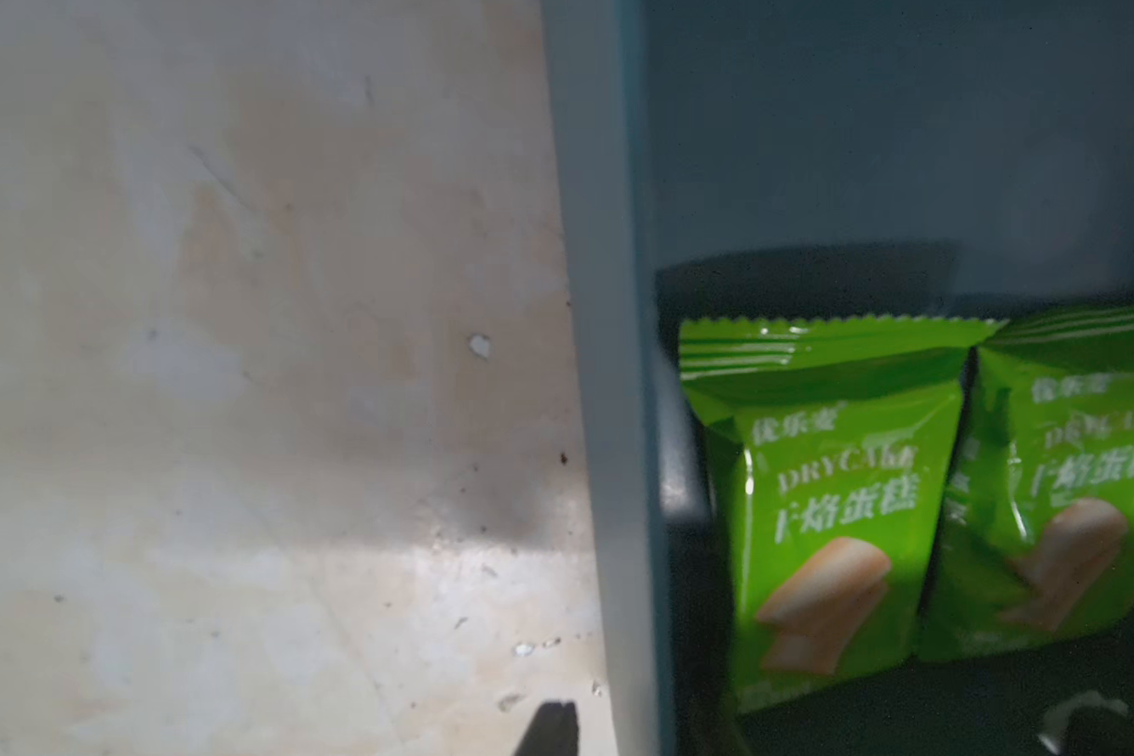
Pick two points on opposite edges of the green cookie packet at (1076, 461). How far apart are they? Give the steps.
True size: about 6.2 cm
Endpoints: (1033, 645), (1112, 309)
Apparent size = sqrt((1112 - 1033)^2 + (645 - 309)^2) = 345 px
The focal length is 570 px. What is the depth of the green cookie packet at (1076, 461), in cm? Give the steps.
Depth = focal length * true size / apparent size = 570 * 6.2 / 345 = 10.2 cm
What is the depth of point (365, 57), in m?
0.085
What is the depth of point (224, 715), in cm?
11.9
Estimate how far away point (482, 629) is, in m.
0.123
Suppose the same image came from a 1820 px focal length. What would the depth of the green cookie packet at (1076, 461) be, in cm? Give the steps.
Depth = focal length * true size / apparent size = 1820 * 6.2 / 345 = 32.7 cm
